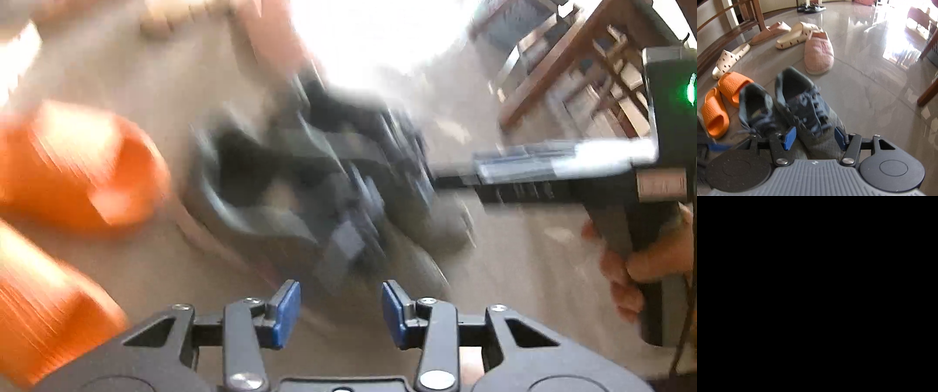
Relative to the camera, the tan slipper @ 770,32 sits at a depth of 48.0 cm.
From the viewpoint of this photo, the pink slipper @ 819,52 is 34.3 cm away.
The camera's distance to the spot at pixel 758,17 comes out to 46.4 cm.
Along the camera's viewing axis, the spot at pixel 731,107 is 29.8 cm out.
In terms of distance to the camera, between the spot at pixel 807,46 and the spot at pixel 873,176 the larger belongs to the spot at pixel 807,46.
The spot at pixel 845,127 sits 26.7 cm from the camera.
